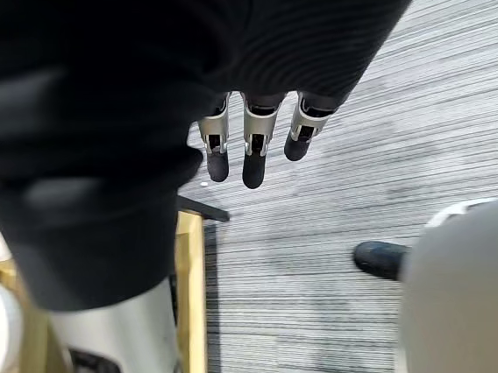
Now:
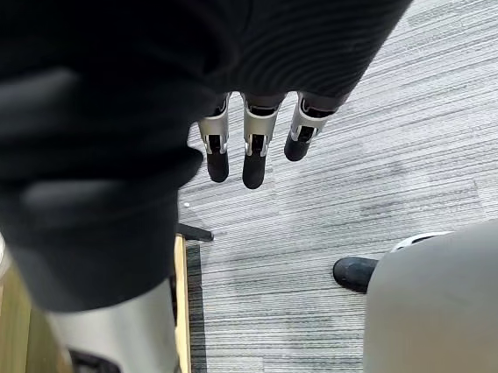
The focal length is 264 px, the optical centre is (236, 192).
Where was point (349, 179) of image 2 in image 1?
[376, 160]
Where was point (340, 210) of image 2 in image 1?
[364, 193]
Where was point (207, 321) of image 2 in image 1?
[222, 300]
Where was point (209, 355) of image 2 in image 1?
[223, 332]
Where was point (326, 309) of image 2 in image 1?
[343, 292]
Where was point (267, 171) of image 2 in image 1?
hidden
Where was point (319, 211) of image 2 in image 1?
[341, 193]
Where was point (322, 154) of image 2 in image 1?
[348, 133]
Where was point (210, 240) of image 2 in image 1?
[227, 220]
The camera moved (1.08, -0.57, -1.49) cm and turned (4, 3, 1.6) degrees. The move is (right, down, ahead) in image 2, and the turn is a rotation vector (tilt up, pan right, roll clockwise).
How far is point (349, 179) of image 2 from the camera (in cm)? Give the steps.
Match in image 1: (376, 160)
Lens distortion: small
Corrected for the turn = (376, 160) rotated by (-4, -3, -1.6) degrees = (357, 176)
Disparity in x = 357 - 349 = 8 px, too small to triangulate
Depth: about 58.4 cm
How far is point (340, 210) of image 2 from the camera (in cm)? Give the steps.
Match in image 1: (364, 193)
Lens distortion: small
Corrected for the turn = (364, 193) rotated by (-4, -3, -1.6) degrees = (348, 208)
Disparity in x = 348 - 340 = 8 px, too small to triangulate
Depth: about 57.7 cm
